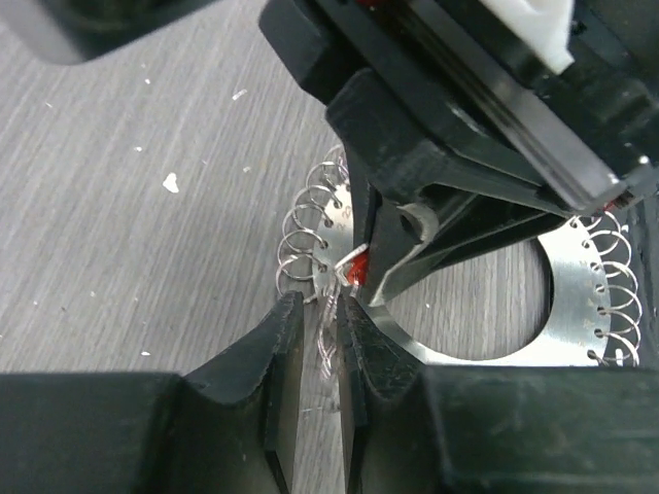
From the lens, the spot at pixel <424, 67> is about 6.7 cm away.
The estimated distance from the spot at pixel <392, 267> to the spot at pixel <629, 64> is 7.7 cm.
Seen from the camera, the spot at pixel <629, 64> lies at a depth of 7.5 cm.
